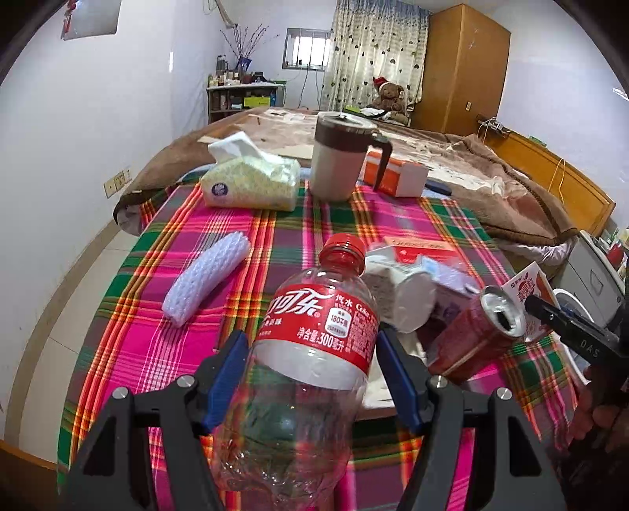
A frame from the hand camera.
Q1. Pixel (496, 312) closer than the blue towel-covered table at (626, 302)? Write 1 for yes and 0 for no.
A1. blue towel-covered table not found

Q2. Camera distance of the empty plastic cola bottle in inches? A rough figure will do.
A2. 4

Q3. Point to the plaid tabletop.
A3. (259, 262)

Q4. For this image, determine the depth of pixel (188, 279). [inches] A rough figure will do.
A4. 7

